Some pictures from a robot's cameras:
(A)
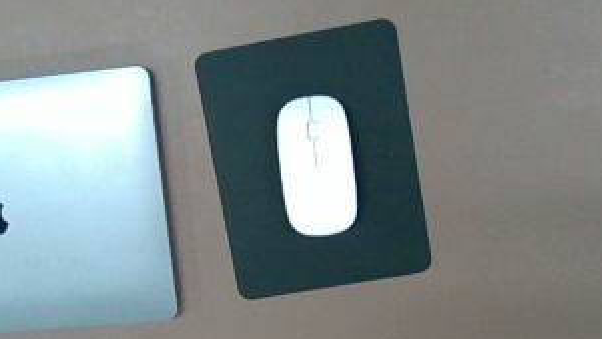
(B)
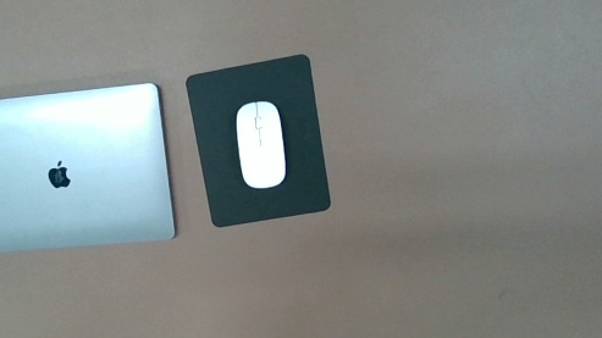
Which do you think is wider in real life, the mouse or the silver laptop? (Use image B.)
the silver laptop
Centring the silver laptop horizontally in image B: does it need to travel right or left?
right
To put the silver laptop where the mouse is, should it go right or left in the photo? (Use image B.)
right
